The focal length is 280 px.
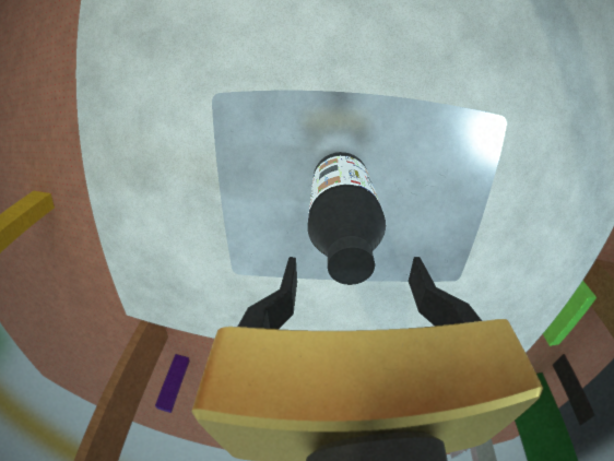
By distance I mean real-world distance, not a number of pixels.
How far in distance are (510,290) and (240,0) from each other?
0.548m

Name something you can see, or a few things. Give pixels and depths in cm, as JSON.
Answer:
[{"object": "bottle", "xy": [345, 217], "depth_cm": 18.8}]

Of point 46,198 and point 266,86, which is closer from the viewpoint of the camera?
point 266,86

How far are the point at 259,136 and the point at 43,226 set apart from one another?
6.195 feet

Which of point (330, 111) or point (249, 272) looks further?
point (249, 272)

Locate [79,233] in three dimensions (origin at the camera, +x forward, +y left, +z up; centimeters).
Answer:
(124.1, 128.9, -1.7)

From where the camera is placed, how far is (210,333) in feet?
1.537

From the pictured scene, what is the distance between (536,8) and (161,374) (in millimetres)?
2761

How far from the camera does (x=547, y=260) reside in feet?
1.133

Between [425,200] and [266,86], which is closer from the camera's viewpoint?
[266,86]

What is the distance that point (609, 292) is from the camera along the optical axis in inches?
37.59

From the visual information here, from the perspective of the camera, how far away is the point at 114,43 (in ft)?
0.740

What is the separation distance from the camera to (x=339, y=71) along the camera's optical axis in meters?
0.245

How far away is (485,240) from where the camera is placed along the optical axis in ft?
1.096

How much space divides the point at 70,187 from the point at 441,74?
160.6 centimetres

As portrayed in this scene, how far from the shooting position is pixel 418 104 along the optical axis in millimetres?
255

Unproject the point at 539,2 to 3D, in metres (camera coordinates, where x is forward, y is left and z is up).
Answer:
(0.165, -0.260, 0.260)

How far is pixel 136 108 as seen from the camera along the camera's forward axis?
0.886 ft
